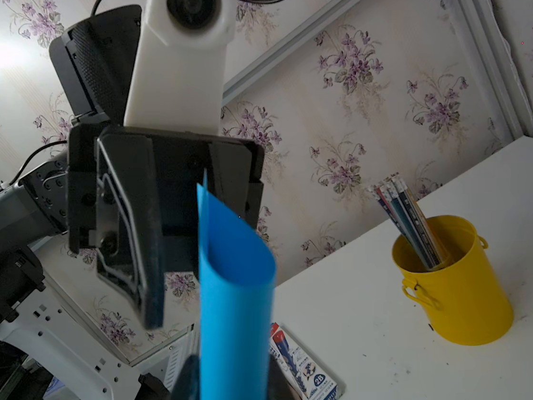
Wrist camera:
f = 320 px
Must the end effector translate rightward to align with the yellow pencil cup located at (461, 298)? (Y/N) Y
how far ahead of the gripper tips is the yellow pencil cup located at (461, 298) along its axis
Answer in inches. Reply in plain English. 8.3 inches forward.
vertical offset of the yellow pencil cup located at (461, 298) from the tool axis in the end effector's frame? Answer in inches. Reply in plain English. Move the gripper 6.9 inches down.
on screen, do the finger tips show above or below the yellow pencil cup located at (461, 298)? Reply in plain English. The finger tips appear below the yellow pencil cup located at (461, 298) in the shot.
